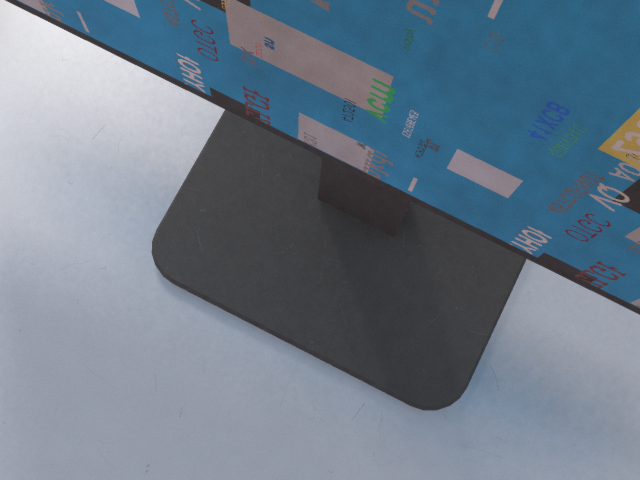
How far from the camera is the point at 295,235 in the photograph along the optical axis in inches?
22.60

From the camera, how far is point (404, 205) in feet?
1.659

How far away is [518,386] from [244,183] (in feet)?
0.713

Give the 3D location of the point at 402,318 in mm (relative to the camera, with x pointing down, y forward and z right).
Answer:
(49, 564, 52)

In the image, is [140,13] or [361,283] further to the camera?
[361,283]

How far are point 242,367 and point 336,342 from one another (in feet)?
0.201

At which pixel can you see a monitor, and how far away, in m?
(412, 123), 0.368 m

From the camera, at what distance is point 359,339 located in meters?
0.560

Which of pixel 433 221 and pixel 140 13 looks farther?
pixel 433 221

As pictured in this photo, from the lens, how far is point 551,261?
44.1 centimetres

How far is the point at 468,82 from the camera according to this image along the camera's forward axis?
1.023ft

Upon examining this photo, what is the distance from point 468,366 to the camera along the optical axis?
1.833 ft

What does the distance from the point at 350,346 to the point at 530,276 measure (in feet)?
0.419

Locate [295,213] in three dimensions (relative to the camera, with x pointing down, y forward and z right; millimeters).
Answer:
(-17, 577, -16)

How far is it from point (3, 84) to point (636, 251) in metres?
0.426

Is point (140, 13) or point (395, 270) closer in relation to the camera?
point (140, 13)

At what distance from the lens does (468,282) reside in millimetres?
571

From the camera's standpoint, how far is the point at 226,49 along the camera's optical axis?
1.283 feet
